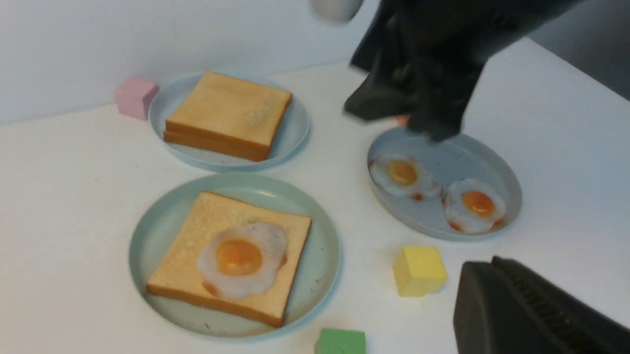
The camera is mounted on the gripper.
- point-to-point distance the smaller light-blue plate located at (x=295, y=117)–the pink block located at (x=135, y=98): 19.4 cm.
- the smaller light-blue plate located at (x=295, y=117) depth: 58.4 cm.
- camera range to the pink block located at (x=135, y=98): 51.0 cm.
- the point at (x=28, y=122) to the point at (x=5, y=304) straight line: 23.8 cm.
